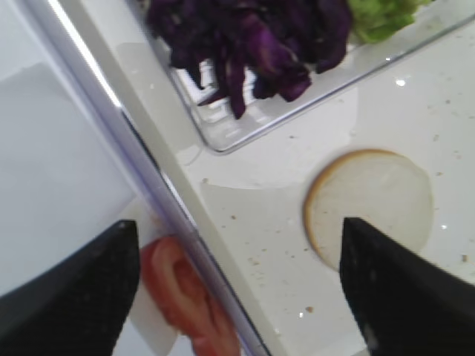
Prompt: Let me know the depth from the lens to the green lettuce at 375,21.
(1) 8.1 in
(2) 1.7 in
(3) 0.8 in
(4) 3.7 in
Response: (1)

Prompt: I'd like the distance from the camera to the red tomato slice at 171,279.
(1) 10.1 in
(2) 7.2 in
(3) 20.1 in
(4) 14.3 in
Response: (2)

